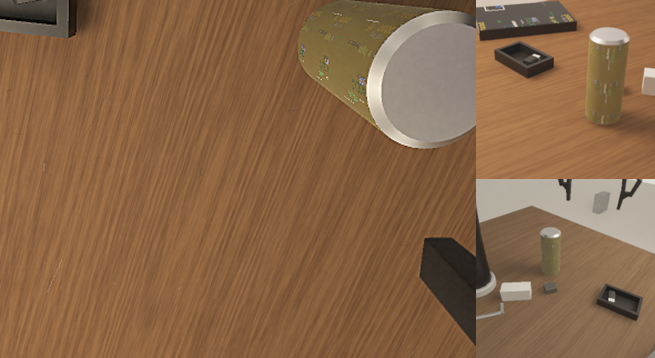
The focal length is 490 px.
farther from camera: the can near x=406, y=68 than the surface at x=78, y=25? Yes or no? Answer: no
What is the distance between the surface at x=154, y=62 and the surface at x=207, y=58, measured point to point? Roughly is fine. Use a full sentence. Answer: The surface at x=154, y=62 and the surface at x=207, y=58 sit about 0.03 meters from each other.
Which is at less depth: the surface at x=207, y=58 or the surface at x=453, y=179? Use a full sentence. Answer: In the comparison between the surface at x=207, y=58 and the surface at x=453, y=179, the closer to the camera is the surface at x=207, y=58.
Tell me whether the surface at x=61, y=124 is closer to the camera than the surface at x=345, y=309. Yes or no? Answer: yes
